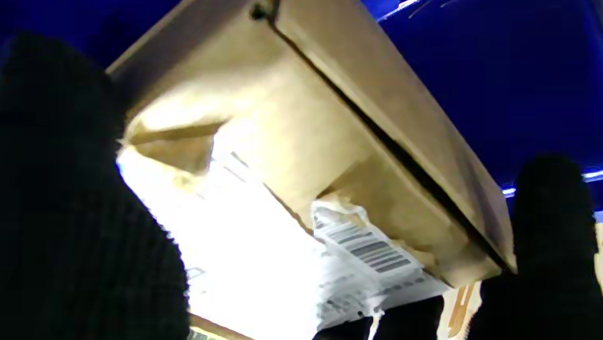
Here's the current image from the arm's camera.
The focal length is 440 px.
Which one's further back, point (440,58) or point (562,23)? point (440,58)
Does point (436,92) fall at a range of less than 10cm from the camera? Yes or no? no
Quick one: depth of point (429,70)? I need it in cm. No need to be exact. 23cm
